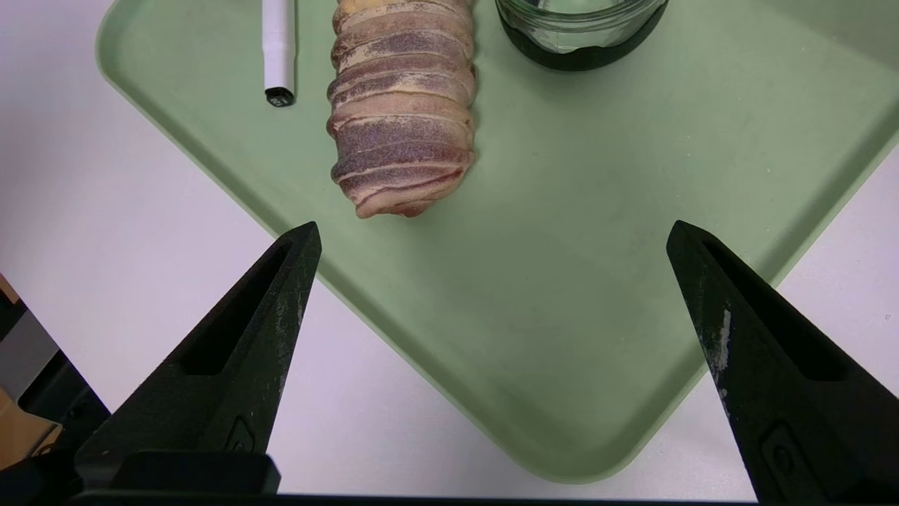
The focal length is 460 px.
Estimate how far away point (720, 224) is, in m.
0.20
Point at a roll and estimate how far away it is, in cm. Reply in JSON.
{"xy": [401, 119], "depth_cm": 19.1}
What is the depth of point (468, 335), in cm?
21.4
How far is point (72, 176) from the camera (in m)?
0.29
